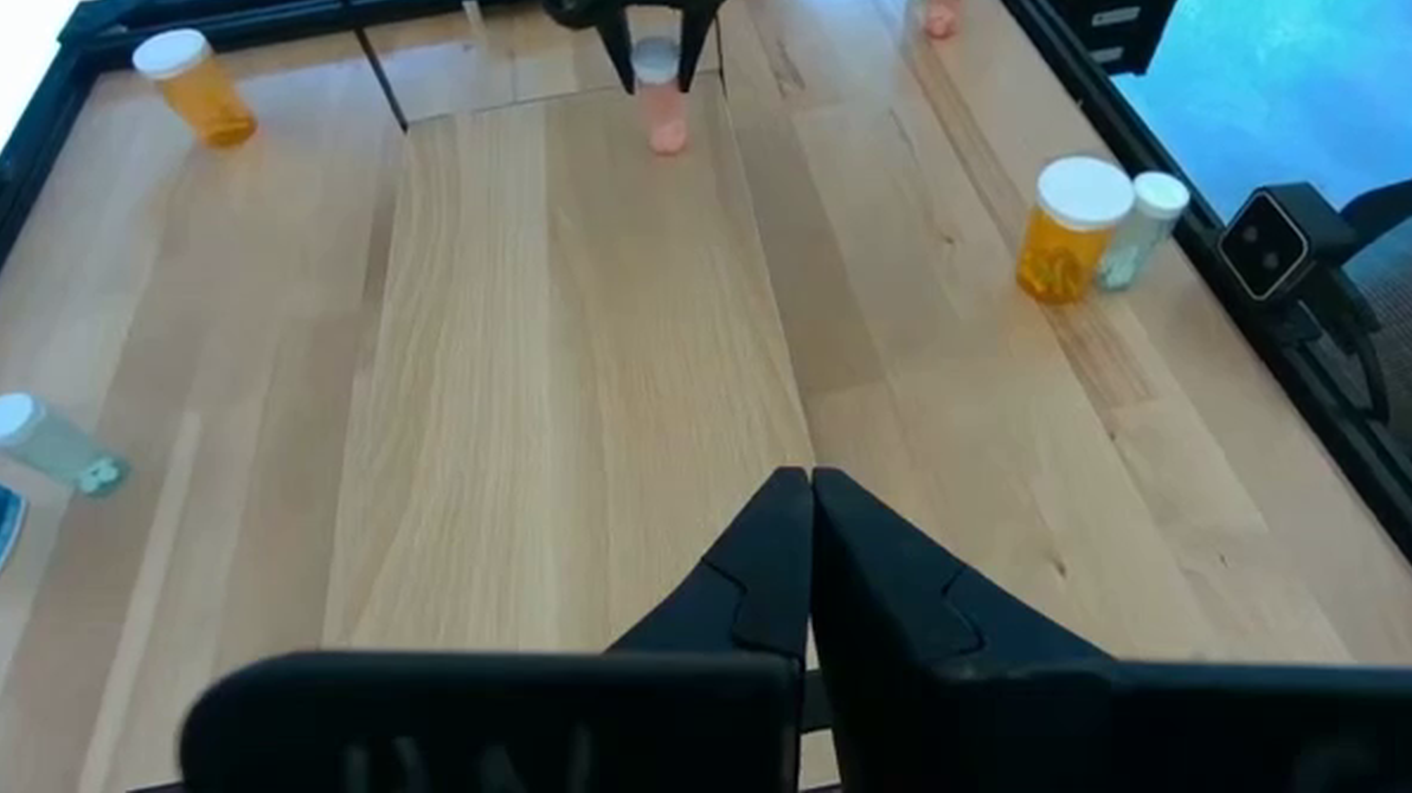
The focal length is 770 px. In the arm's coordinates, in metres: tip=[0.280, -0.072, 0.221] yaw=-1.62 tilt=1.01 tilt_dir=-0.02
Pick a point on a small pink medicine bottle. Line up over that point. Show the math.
Small pink medicine bottle: at (664, 121)
Spot straight below the gripper: below the picture
Gap right in the picture ≈ -0.058 m
Gap up in the picture ≈ 0.312 m
Picture right, in the arm's axes = (cos(yaw), sin(yaw)) = (cos(-1.62), sin(-1.62)) = (-0.049, -0.999)
Picture up, in the arm's axes = (-sin(yaw), cos(yaw)) = (0.999, -0.049)
Move = gap right · picture right + gap up · picture up = -0.058 · (-0.049, -0.999) + 0.312 · (0.999, -0.049) = (0.315, 0.043) m
Target = tip + move = (0.280, -0.072) + (0.315, 0.043) = (0.595, -0.029) m
Length of the move = √(0.315² + 0.043²) = 0.318 m
Lined up before moving (within 0.02 m)? 0.318 ≥ 0.02, so no
